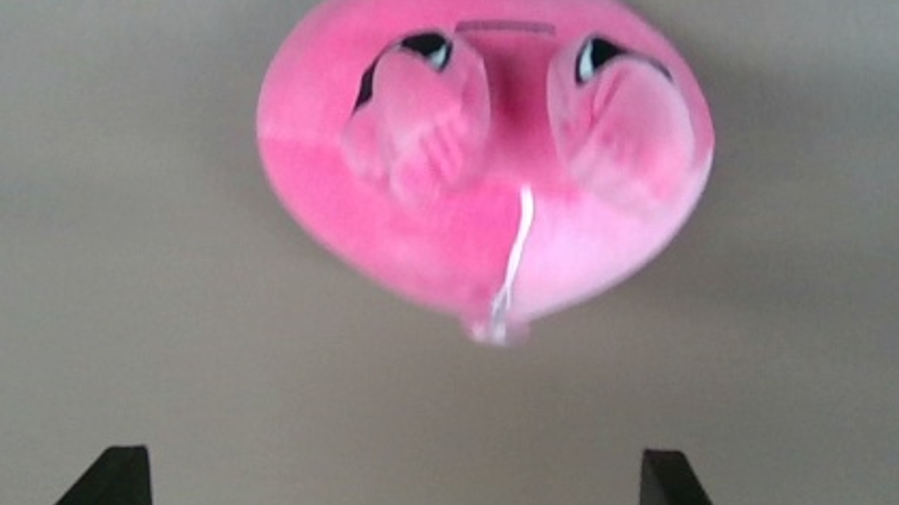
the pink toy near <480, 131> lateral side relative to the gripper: right
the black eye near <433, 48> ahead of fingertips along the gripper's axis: 9 cm
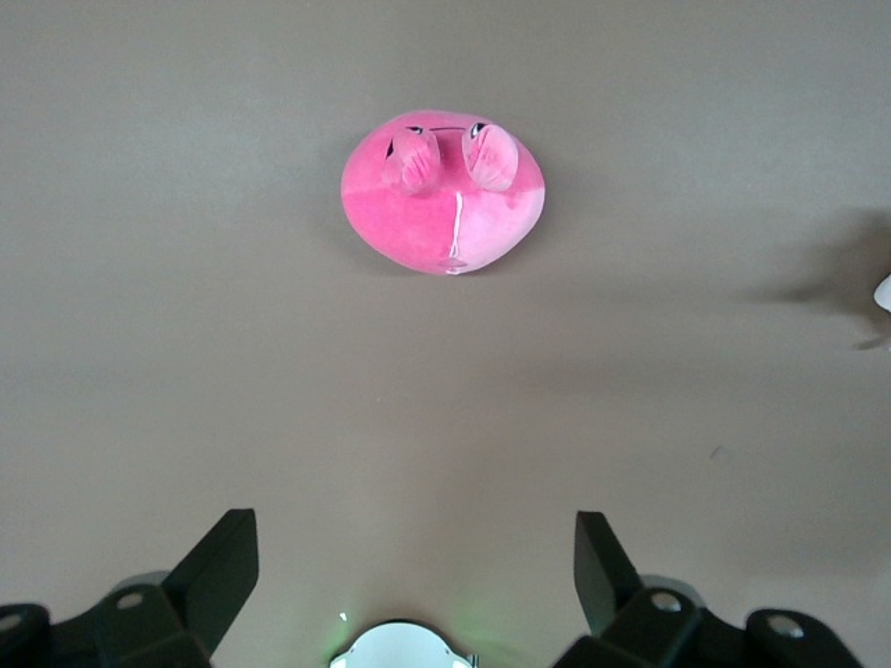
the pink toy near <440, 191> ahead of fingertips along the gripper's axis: 29 cm
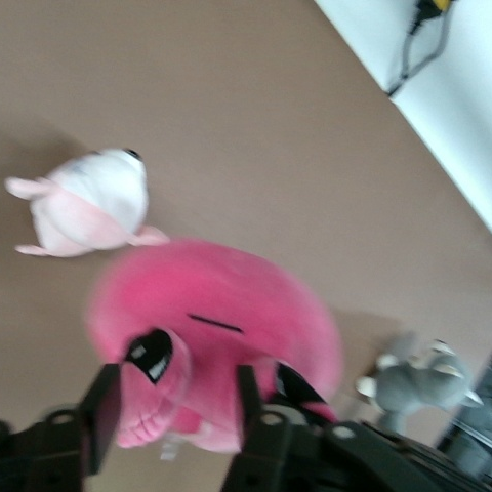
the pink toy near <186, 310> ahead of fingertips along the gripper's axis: 5 cm
